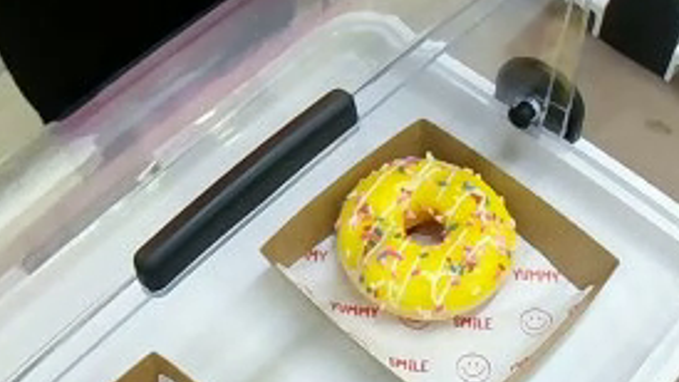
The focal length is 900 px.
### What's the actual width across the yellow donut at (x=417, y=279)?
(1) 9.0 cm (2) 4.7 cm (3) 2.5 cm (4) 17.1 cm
1

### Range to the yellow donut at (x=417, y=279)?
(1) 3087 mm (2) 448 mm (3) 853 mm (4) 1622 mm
2

